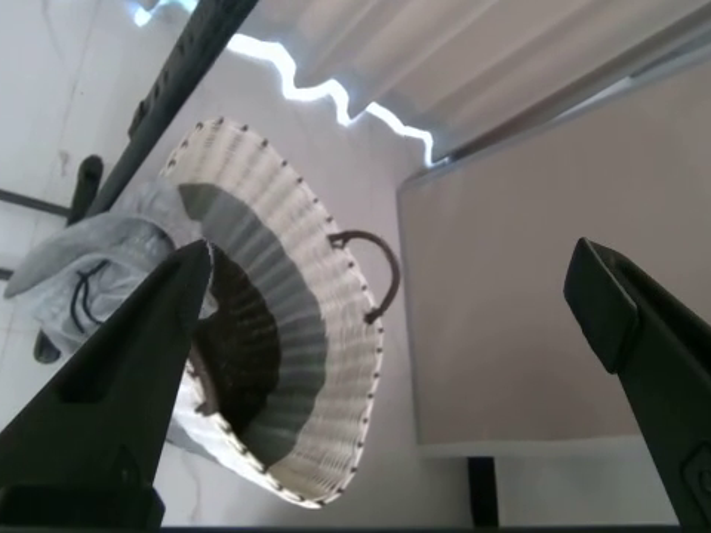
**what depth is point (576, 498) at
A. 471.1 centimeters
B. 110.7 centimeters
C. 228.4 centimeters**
B

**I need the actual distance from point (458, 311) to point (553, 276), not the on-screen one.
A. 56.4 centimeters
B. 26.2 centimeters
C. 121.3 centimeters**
B

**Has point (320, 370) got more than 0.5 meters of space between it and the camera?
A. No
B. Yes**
B

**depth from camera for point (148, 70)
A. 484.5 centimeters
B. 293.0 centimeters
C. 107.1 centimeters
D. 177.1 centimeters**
C

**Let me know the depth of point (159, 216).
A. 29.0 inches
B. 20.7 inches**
B

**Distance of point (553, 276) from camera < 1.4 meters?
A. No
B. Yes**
B

